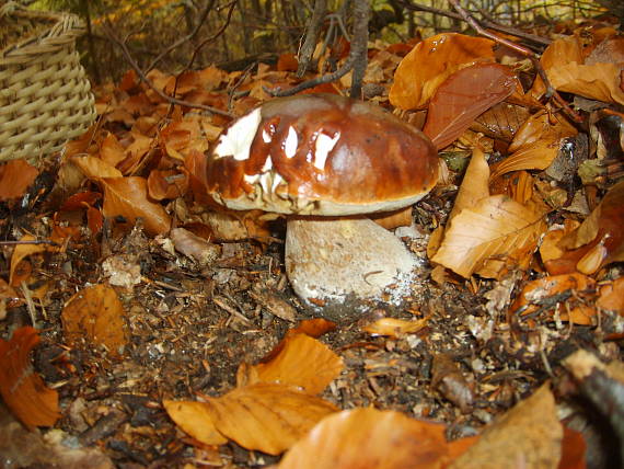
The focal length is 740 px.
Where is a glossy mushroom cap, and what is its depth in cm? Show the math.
Location: (321, 158)
Opposite edges: (209, 158), (437, 158)
Size in pixels = 437 − 209 = 228 px
Physical size ≈ 12.3 cm
Distance = focal length × physical size ÷ size in pixels = 740 × 12.3 ÷ 228 = 39.9 cm
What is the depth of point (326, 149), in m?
0.390
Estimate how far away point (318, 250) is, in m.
0.467
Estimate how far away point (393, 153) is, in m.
0.400
